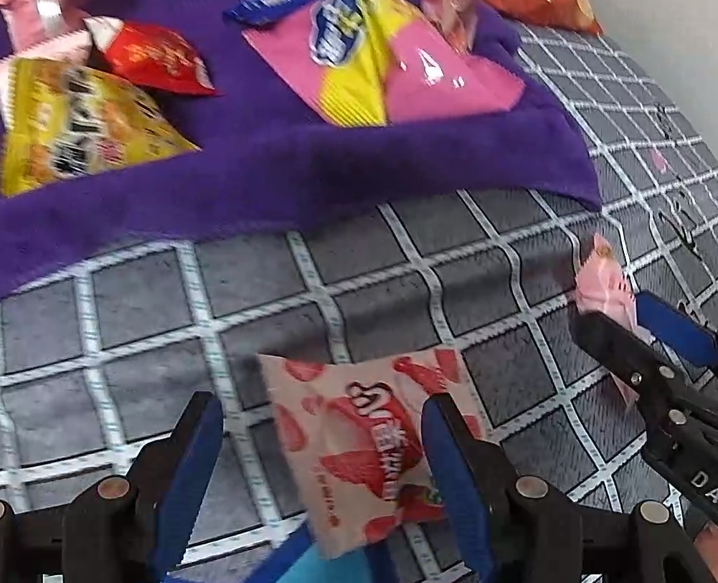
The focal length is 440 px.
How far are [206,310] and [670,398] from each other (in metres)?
0.170

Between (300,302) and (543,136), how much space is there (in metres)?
0.141

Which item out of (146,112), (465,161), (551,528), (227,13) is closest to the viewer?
(551,528)

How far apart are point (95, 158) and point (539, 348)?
0.628 feet

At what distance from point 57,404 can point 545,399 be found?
18.8 cm

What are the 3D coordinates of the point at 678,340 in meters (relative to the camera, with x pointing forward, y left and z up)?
(0.181, -0.164, -0.025)

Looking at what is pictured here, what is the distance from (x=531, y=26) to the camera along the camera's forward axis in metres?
0.317

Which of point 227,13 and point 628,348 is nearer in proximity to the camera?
point 628,348

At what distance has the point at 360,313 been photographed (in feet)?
0.536

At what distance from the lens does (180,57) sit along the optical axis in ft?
0.576

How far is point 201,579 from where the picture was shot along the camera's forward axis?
113 millimetres

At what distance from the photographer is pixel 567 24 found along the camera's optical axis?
0.329 metres

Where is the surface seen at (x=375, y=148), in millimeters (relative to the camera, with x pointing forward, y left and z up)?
(161, -7, 54)

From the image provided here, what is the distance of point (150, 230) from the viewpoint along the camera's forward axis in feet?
0.490

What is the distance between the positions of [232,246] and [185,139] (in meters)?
0.053

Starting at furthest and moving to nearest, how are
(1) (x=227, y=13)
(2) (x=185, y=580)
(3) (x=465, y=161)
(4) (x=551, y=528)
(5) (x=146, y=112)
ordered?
1. (1) (x=227, y=13)
2. (3) (x=465, y=161)
3. (5) (x=146, y=112)
4. (2) (x=185, y=580)
5. (4) (x=551, y=528)

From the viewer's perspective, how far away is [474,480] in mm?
79

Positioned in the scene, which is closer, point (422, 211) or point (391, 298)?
point (391, 298)

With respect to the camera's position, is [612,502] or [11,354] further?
[612,502]

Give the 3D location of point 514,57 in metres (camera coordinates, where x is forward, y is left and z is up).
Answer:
(0.276, -0.117, 0.170)

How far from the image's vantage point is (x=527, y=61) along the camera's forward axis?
279 millimetres

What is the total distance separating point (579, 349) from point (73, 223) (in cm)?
21.5

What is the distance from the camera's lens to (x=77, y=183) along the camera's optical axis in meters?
0.123
